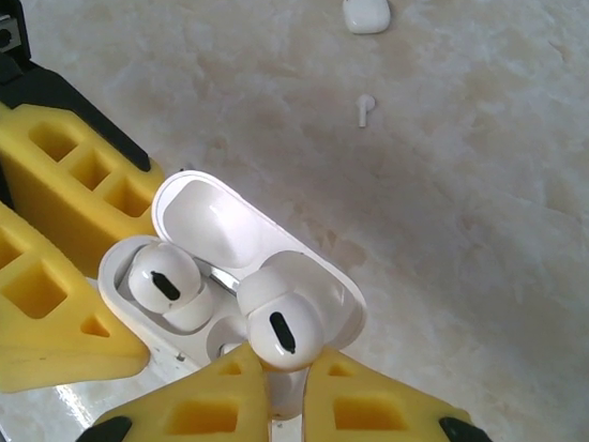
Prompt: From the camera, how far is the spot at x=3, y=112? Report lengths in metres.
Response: approx. 0.100 m

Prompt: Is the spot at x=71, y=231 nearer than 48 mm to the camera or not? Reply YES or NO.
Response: NO

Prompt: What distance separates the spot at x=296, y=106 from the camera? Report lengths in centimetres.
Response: approx. 39.5 cm

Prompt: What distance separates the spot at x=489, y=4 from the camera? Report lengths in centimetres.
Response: approx. 44.1 cm

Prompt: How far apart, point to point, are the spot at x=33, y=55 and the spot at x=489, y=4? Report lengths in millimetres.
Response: approx. 473 mm

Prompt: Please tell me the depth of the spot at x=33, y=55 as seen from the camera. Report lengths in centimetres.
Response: approx. 40.9 cm

